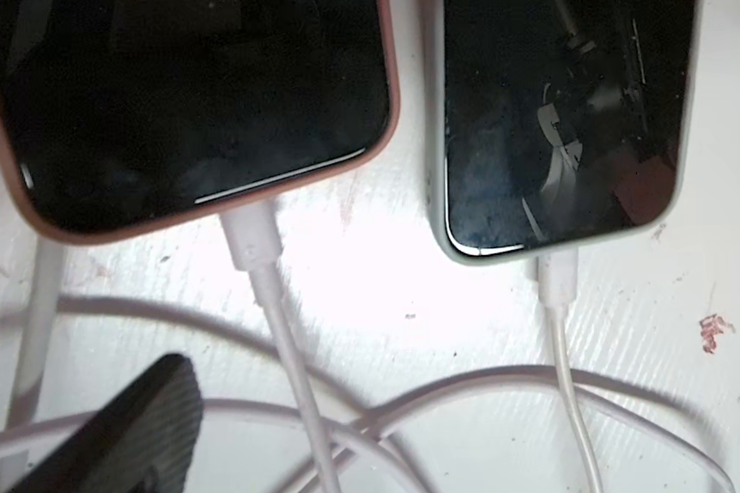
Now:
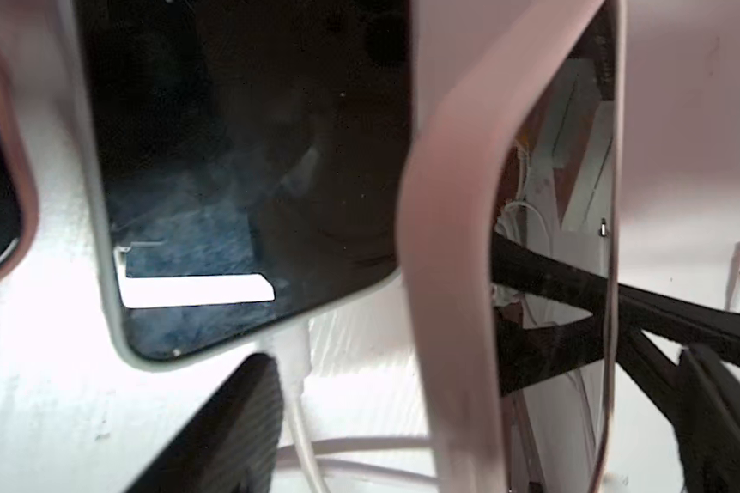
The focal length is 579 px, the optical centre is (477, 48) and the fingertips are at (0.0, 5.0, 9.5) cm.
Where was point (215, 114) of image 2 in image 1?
[530, 42]
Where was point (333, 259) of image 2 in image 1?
[606, 196]
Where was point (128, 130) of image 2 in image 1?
[468, 45]
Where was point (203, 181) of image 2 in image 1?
[516, 102]
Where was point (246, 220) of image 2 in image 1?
[543, 144]
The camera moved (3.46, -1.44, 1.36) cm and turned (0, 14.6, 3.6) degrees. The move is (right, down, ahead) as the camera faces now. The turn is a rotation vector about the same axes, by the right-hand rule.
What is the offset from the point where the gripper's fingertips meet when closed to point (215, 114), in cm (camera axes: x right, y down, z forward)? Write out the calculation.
In image 1: (530, 42)
Lens distortion: small
Corrected for the turn = (530, 42) rotated by (0, -14.6, -3.6) degrees = (381, 43)
Disparity in x = 381 − 215 = 166 px
Pixels from centre = 381 − 477 = -96 px
Depth = (focal length × move right − pixels from centre × move ahead) / disparity = (579 × 3.46 − (-96) × 1.36) / 166 = (2003.34 − (-130.56)) / 166 = 2133.9 / 166 = 12.9 cm
Right of the camera = (x − centre x) × depth / focal length = (215 − 477) × 12.9 / 579 = -5.8 cm
Down from the camera = (y − centre y) × depth / focal length = (114 − 48) × 12.9 / 579 = 1.5 cm
Offset = (right, down, depth) − fingertips = (-5.8, 1.5, 12.9) − (0.0, 5.0, 9.5) = (-5.8, -3.5, 3.4) cm
Would the fingertips close on that exact spot? no
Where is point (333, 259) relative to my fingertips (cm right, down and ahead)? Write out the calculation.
In image 1: (606, 196)
Lens distortion: small
Corrected for the turn = (606, 196) rotated by (0, -14.6, -3.6) degrees = (465, 189)
Disparity in x = 465 − 333 = 132 px
Pixels from centre = 465 − 477 = -12 px
Depth = (focal length × move right − pixels from centre × move ahead) / disparity = (579 × 3.46 − (-12) × 1.36) / 132 = (2003.34 − (-16.32)) / 132 = 2019.66 / 132 = 15.3 cm
Right of the camera ≈ -3.8 cm
Down from the camera ≈ 5.2 cm
Offset = (right, down, depth) − fingertips = (-3.8, 5.2, 15.3) − (0.0, 5.0, 9.5) = (-3.8, 0.2, 5.8) cm
Would the fingertips close on that exact spot? no
